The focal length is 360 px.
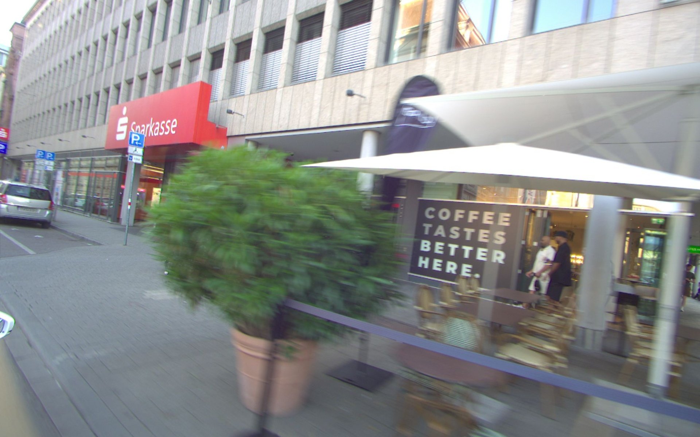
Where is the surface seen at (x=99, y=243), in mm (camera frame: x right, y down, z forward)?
(-7919, 462, 11318)

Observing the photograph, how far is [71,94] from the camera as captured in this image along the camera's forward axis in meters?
25.9

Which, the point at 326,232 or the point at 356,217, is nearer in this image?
the point at 326,232

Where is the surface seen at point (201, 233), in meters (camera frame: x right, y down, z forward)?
(-0.92, 0.03, 2.21)

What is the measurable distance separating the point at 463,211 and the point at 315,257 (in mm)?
8864

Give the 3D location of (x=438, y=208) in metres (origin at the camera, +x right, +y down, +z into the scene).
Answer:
(2.66, -0.59, 11.05)

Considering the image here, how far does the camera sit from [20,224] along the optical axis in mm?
14385

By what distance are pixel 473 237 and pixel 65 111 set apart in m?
31.3

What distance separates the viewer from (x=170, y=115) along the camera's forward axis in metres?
12.9

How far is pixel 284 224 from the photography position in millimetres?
2304

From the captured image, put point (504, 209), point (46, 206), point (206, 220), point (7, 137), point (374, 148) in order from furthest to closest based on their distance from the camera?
1. point (7, 137)
2. point (46, 206)
3. point (374, 148)
4. point (504, 209)
5. point (206, 220)

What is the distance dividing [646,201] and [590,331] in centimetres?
750

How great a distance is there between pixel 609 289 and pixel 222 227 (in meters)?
6.27

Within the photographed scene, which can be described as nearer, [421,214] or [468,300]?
[468,300]

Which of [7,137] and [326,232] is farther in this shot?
[7,137]

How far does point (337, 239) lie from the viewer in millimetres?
2399

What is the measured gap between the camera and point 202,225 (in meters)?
2.17

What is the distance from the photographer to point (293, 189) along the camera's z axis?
2489 mm

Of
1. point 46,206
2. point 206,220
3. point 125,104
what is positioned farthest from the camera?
point 125,104

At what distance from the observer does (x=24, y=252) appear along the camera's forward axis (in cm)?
846

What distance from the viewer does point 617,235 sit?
5.85 meters

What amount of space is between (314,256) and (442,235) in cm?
890

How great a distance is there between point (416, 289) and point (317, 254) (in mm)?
2159
